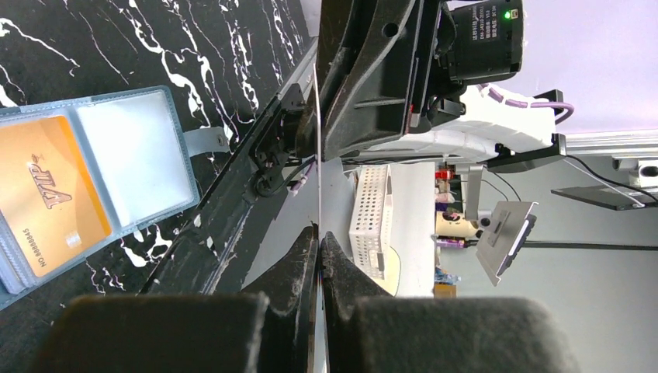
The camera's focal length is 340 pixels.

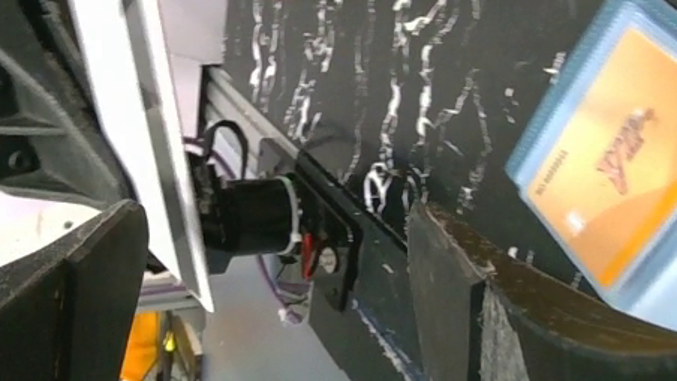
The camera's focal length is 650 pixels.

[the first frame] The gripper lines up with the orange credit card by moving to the left.
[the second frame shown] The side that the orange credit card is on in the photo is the right.
